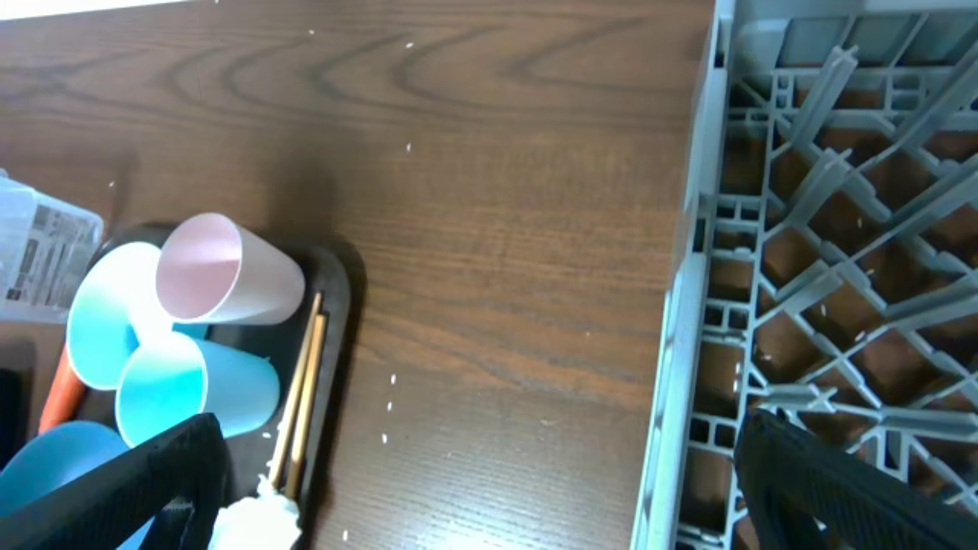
Q: Is the light-blue cup at (188, 376) more or less of a hazard to an arm working on the left side of the view than to one on the right?
A: more
Q: If this photo were rotated 180 degrees, would the light-blue cup at (188, 376) end up left of centre?
A: no
